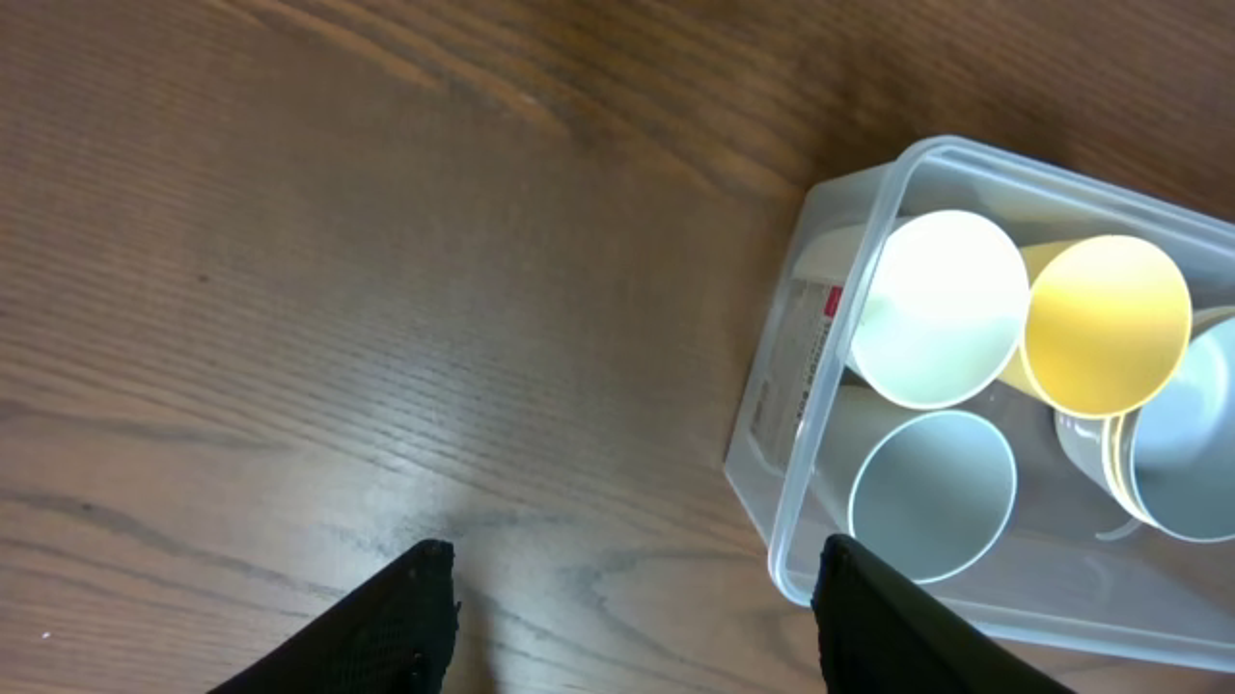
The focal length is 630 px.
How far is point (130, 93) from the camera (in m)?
0.260
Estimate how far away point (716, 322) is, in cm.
32.2
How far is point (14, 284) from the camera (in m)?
0.267
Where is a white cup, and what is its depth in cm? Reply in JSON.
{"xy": [915, 469], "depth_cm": 29.1}
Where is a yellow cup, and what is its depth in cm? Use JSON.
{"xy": [1104, 340], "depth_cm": 26.8}
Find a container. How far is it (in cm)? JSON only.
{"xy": [1087, 585], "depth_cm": 35.4}
